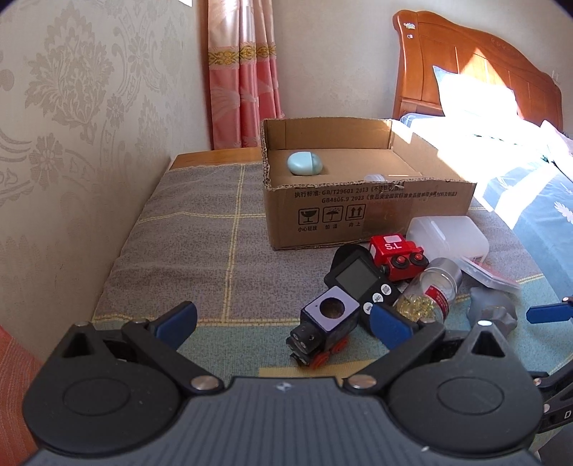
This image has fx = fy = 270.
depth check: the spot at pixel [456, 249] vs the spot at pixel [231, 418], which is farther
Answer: I think the spot at pixel [456, 249].
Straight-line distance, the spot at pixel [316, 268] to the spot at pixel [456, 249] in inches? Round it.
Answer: roughly 6 inches
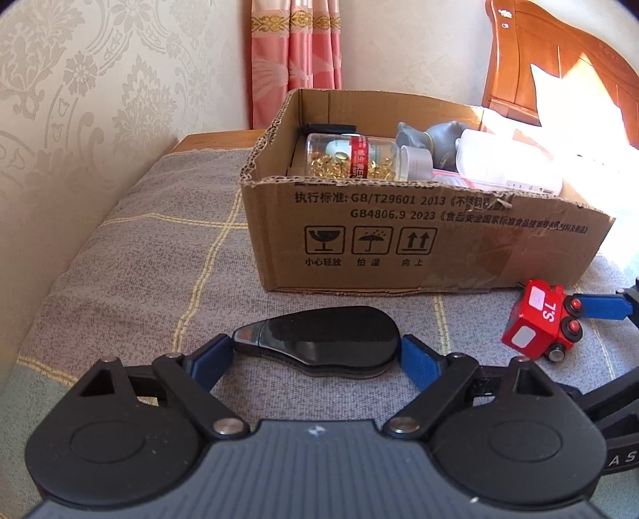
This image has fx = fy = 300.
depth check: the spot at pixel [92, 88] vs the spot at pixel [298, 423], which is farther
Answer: I think the spot at pixel [92, 88].
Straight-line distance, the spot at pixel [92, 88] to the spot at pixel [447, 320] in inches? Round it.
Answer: roughly 14 inches
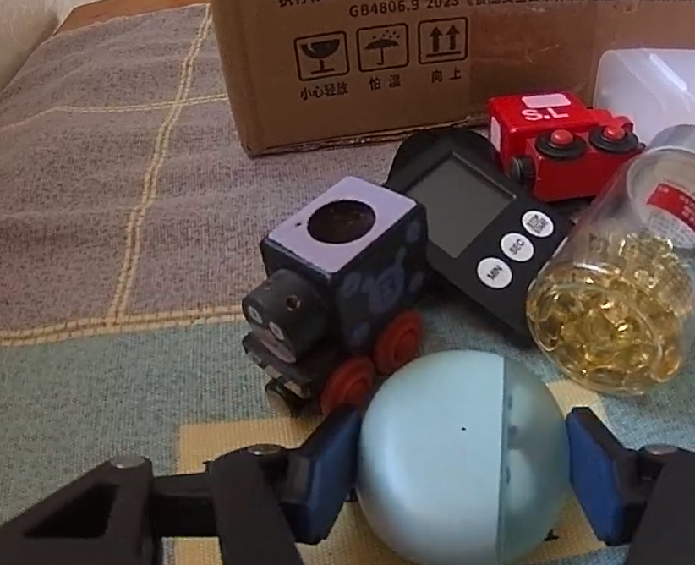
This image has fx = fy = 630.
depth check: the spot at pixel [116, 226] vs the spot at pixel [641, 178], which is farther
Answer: I think the spot at pixel [116, 226].
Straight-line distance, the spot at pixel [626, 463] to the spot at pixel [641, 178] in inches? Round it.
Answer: roughly 4 inches
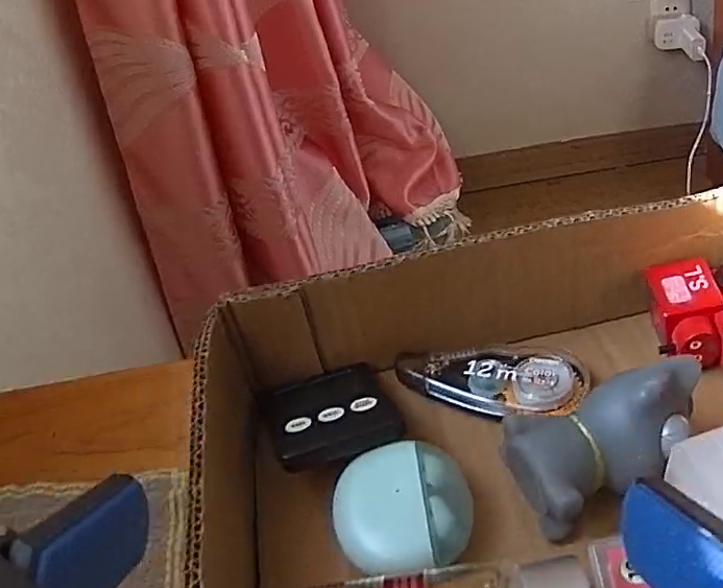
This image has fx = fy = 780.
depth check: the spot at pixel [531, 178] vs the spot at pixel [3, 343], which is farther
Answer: I think the spot at pixel [531, 178].
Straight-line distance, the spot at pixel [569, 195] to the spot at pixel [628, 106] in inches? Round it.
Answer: roughly 9 inches
